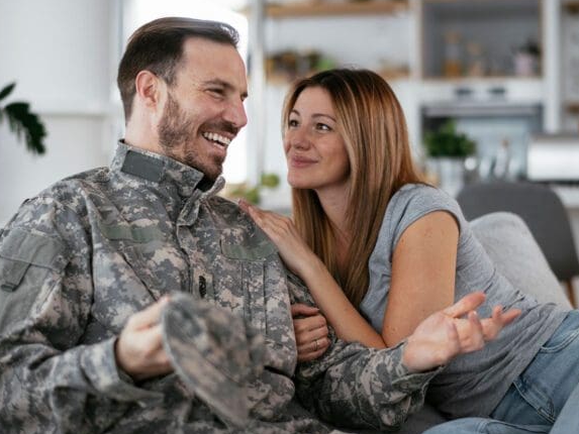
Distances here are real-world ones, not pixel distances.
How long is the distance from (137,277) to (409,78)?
6716mm

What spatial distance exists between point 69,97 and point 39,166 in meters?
0.37

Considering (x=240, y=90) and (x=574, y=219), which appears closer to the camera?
(x=240, y=90)

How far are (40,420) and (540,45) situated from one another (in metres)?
6.91

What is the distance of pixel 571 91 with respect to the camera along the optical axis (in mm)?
7858

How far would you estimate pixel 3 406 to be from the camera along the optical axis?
1491mm

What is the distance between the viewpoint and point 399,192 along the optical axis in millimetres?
2079

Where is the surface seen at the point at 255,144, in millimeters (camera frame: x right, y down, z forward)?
(-297, -626, 8443)

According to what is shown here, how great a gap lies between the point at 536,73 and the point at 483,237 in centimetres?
564

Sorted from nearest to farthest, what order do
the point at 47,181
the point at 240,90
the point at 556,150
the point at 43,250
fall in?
the point at 43,250
the point at 240,90
the point at 47,181
the point at 556,150

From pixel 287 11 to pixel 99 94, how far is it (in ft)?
13.5

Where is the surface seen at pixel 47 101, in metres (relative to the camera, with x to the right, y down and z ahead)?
(-1.08, -0.52, 4.40)

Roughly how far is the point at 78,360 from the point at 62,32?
3.29m

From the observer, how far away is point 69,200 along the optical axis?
1662 mm

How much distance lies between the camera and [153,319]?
129cm

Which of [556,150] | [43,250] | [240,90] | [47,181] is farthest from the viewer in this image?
[556,150]

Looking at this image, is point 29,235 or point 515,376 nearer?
point 29,235

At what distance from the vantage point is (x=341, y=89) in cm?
215

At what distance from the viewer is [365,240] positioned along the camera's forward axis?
2.09 meters

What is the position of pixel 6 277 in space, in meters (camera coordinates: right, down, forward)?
(-0.44, 0.09, 1.52)

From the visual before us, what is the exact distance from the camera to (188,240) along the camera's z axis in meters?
1.74

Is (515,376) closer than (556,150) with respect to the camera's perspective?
Yes

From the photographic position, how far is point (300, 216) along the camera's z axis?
2274 mm
